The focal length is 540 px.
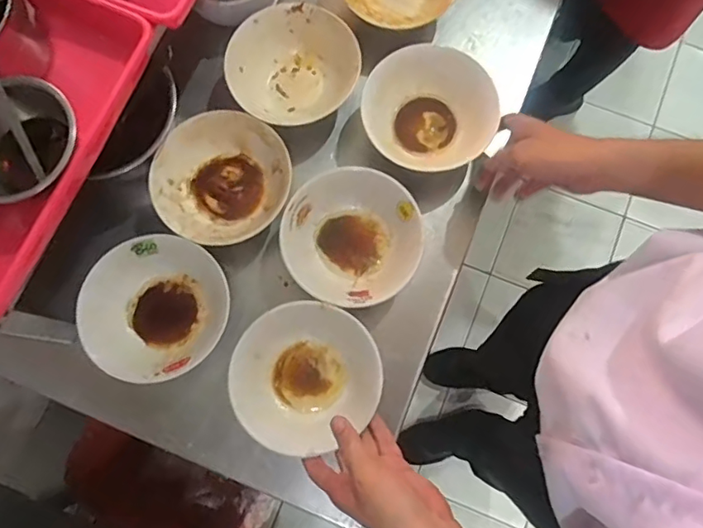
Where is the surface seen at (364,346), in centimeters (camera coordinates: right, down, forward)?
(1.4, 8.7, 57.0)

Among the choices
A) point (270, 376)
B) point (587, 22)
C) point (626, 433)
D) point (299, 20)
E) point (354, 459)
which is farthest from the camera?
point (587, 22)

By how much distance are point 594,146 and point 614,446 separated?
0.28 metres

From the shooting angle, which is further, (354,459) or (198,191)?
(198,191)

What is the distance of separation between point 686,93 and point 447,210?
4.847 feet

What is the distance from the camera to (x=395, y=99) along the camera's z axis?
26.94 inches

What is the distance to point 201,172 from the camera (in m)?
0.65

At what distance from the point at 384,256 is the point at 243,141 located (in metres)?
0.22

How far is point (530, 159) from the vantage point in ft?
1.77

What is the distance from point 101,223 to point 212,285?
6.97 inches

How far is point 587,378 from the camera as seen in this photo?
0.41 m

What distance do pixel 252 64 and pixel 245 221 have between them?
0.678 ft

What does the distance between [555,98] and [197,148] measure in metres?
1.32

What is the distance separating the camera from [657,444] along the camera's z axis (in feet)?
1.11

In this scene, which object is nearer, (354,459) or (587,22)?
(354,459)

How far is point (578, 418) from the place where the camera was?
410 mm

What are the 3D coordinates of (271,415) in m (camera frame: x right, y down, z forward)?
(-0.084, 0.159, 0.567)

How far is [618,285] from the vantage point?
483 millimetres

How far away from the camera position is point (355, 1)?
68.7 centimetres

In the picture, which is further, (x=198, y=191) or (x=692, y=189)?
(x=198, y=191)

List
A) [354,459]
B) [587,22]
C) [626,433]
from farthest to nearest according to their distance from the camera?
[587,22]
[354,459]
[626,433]

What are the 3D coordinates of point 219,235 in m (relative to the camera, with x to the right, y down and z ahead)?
(-0.151, -0.033, 0.616)

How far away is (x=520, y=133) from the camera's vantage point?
0.56 meters
